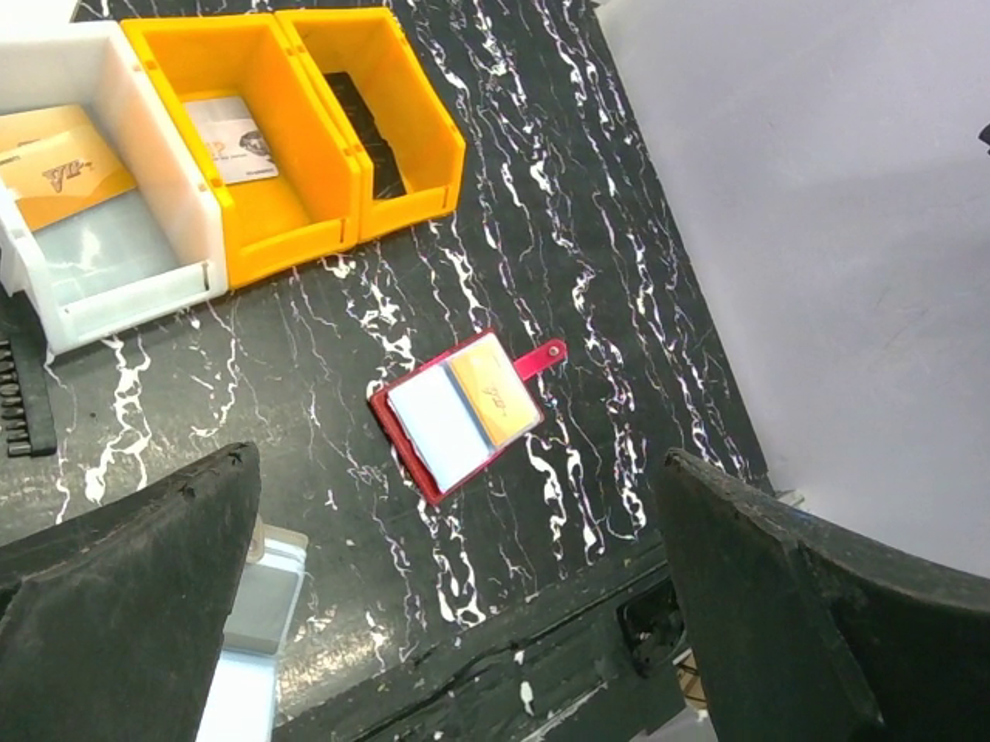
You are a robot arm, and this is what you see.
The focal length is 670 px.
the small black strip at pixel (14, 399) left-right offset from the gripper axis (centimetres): 27 to the left
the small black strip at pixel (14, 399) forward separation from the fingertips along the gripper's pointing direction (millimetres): 165
